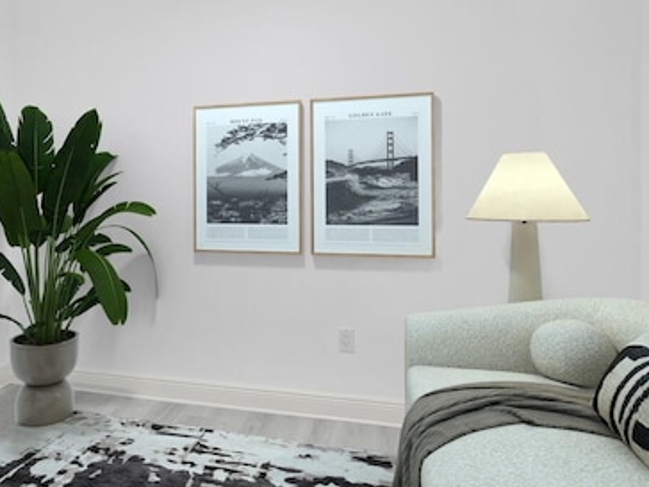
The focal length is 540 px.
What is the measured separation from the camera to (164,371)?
3.17 meters

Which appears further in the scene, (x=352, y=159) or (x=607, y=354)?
(x=352, y=159)

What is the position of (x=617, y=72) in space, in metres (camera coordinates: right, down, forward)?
(1.35, -0.82, 2.73)

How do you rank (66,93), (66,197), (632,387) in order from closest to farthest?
(632,387), (66,197), (66,93)

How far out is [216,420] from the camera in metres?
2.91

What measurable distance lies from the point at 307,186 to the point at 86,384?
1840 millimetres

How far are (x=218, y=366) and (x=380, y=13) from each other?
7.07 ft

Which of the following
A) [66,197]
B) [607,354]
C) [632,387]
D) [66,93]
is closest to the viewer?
[632,387]

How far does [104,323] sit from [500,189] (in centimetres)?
237

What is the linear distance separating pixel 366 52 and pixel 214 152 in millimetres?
996

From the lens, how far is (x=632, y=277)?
283cm

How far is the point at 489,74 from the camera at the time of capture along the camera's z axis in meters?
2.79

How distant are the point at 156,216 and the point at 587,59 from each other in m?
2.39

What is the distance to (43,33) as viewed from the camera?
123 inches

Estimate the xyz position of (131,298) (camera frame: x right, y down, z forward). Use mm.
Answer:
(-1187, 337, 3176)

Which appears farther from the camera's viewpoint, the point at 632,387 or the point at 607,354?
the point at 607,354

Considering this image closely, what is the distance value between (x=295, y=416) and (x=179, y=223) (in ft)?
4.09

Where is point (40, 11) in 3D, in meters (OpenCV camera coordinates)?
(-1.85, -1.51, 3.11)

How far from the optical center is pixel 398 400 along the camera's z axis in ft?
9.87

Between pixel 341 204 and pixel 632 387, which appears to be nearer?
pixel 632 387

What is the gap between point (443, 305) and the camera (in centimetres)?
293

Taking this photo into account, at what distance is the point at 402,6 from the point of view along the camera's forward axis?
9.23 ft

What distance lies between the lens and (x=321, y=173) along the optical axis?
293 centimetres
